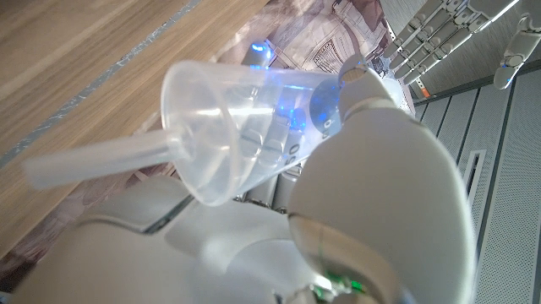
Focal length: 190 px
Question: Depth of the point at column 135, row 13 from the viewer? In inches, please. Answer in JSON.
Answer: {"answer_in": 9.5}

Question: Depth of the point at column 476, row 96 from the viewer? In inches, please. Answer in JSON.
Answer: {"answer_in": 62.1}

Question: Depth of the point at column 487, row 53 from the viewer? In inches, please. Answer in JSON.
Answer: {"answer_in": 58.0}

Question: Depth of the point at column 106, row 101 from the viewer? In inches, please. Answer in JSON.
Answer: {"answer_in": 12.5}

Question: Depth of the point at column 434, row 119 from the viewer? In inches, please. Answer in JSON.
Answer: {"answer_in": 68.2}

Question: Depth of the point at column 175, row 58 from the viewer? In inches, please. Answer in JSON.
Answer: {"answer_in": 16.0}

